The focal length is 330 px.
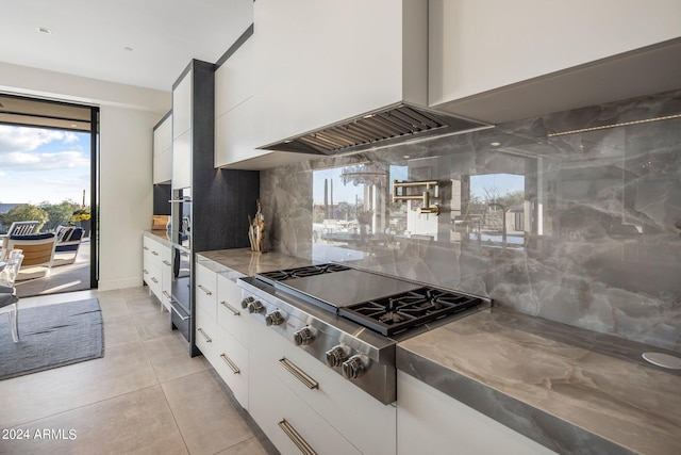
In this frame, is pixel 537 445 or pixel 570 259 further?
pixel 570 259

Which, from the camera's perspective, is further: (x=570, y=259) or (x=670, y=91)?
(x=570, y=259)

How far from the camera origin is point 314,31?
4.62 feet

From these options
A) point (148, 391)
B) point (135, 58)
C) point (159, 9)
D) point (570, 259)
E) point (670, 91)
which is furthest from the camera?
point (135, 58)

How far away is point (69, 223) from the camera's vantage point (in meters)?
4.98

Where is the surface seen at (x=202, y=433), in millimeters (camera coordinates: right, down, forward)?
(-778, 1160, 1881)

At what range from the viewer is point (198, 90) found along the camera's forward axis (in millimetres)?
2746

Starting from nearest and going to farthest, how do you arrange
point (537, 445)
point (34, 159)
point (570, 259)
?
point (537, 445) < point (570, 259) < point (34, 159)

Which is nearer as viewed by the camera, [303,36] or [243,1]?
[303,36]

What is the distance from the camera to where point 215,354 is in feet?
7.82

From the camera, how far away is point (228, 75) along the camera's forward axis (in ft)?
8.45

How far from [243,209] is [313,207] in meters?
0.93

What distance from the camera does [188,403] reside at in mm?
2158

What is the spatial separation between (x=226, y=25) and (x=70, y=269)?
4.77 m

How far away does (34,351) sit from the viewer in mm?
2834

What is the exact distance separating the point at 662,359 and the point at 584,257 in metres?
0.33

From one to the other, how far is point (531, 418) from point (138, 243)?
5.73 meters

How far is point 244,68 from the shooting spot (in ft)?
7.62

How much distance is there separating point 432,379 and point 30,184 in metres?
5.92

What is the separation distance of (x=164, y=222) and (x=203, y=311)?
3050 millimetres

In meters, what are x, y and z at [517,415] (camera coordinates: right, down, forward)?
(0.36, 0.38, 0.68)

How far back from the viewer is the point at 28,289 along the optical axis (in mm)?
4617

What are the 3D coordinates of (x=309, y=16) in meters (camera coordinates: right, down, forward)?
(-0.14, -0.91, 1.44)
